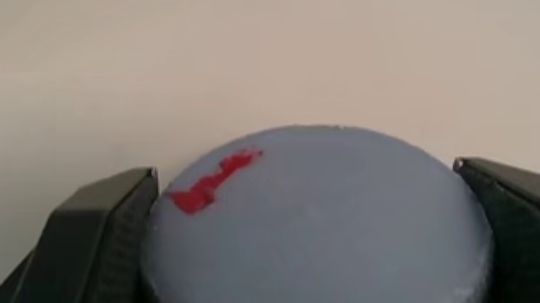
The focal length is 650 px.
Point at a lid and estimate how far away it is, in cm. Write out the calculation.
Pixel: (315, 251)
Edge pixels: (142, 266), (491, 266)
Size in the image = 491 − 142 = 349 px
Actual size ≈ 4.4 cm
Depth = focal length × actual size / size in the image = 650 × 4.4 / 349 = 8.2 cm
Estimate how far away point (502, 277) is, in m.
0.081
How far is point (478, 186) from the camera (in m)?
0.090
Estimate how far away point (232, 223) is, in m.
0.085
